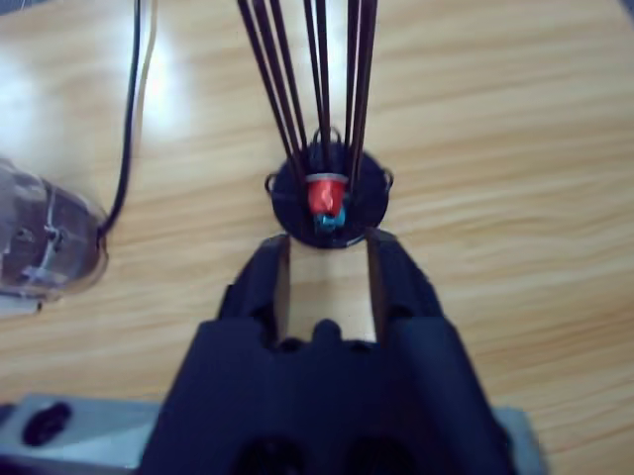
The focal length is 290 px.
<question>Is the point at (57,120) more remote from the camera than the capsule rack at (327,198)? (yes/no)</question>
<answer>yes</answer>
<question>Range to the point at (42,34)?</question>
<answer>Maybe 35.6 cm.</answer>
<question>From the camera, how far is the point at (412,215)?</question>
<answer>27.8 cm from the camera.</answer>
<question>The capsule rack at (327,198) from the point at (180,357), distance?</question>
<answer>18.6 cm or so.</answer>
